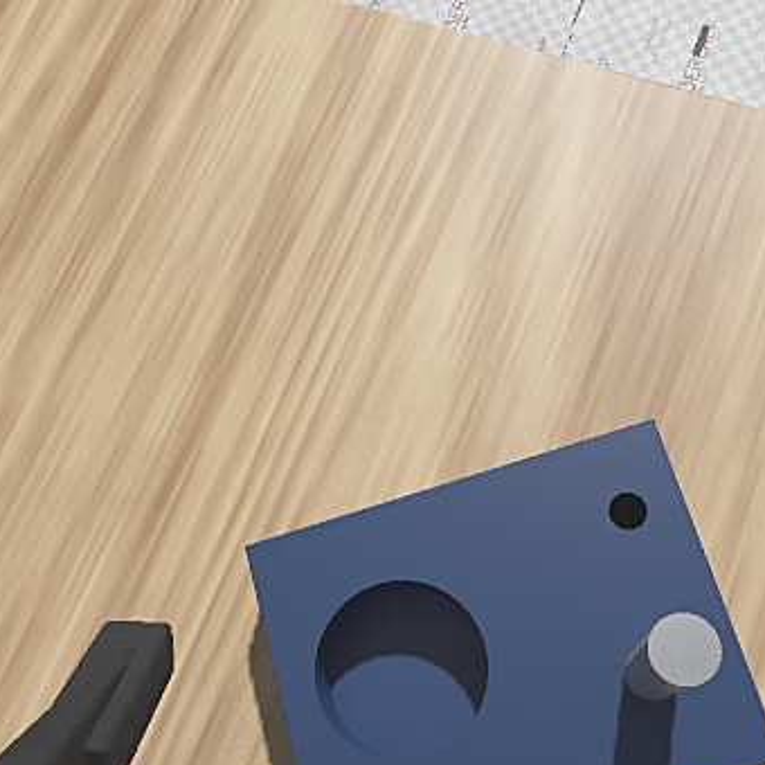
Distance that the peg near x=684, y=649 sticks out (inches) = 2
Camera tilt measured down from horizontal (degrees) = 69
